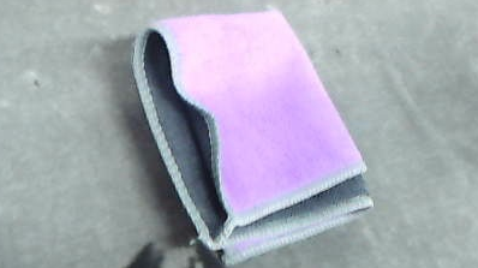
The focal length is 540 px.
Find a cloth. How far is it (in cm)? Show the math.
Location: (262, 159)
Edge pixels: (200, 16), (297, 239)
Size in pixels = √((297 − 200)² + (239 − 16)²) = 243 px
Physical size ≈ 13.2 cm
Distance from the camera = focal length × physical size ÷ size in pixels = 540 × 13.2 ÷ 243 = 29.3 cm
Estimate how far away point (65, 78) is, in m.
0.294
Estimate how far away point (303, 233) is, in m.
0.295
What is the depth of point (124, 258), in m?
0.258
